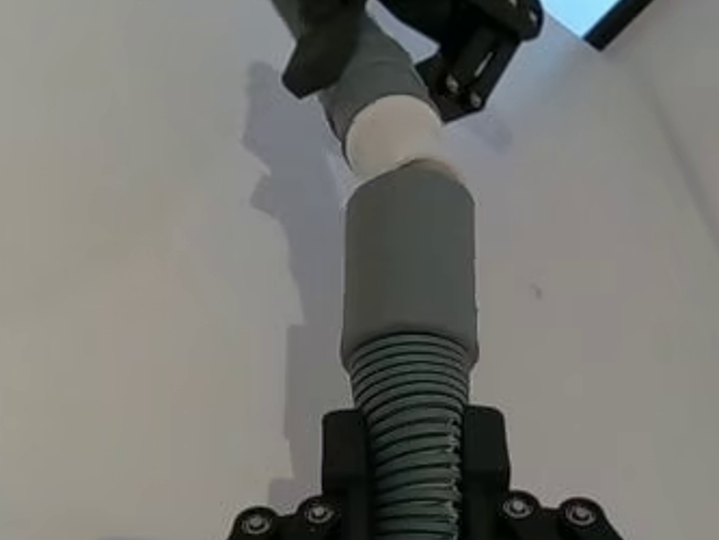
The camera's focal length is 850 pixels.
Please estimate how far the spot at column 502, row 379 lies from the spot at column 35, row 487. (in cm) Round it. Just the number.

24

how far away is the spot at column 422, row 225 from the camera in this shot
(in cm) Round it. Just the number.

19

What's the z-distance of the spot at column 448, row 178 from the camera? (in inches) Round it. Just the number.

8

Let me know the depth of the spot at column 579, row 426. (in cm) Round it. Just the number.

40

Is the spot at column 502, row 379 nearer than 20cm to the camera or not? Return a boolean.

False

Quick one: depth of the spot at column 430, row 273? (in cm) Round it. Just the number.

18

